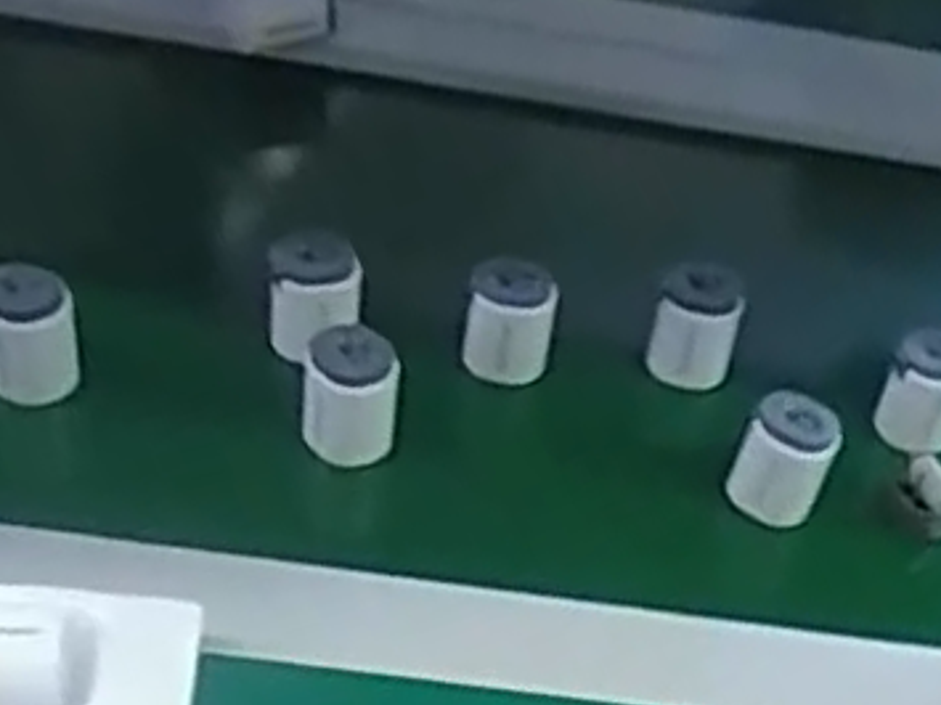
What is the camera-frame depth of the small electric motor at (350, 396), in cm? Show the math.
Opposite edges: (348, 324), (348, 469)
True span parallel to the image plane ≈ 5.0 cm
Span in pixels = 469 − 324 = 145 px
Focal length ≈ 1670 px
Distance = focal length × true span ÷ span in pixels = 1670 × 5.0 ÷ 145 = 57.6 cm
